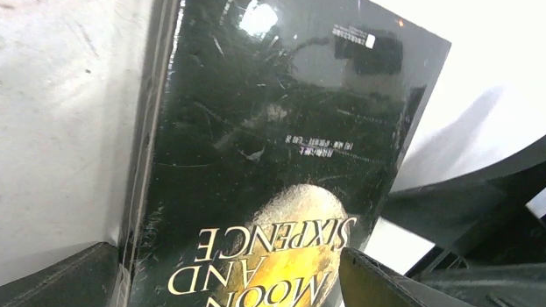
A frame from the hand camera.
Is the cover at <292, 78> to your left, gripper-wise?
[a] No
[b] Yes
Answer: a
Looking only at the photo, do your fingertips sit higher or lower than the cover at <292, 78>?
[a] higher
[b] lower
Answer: b
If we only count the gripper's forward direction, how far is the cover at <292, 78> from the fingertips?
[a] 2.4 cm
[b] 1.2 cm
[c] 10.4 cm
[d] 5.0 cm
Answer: d
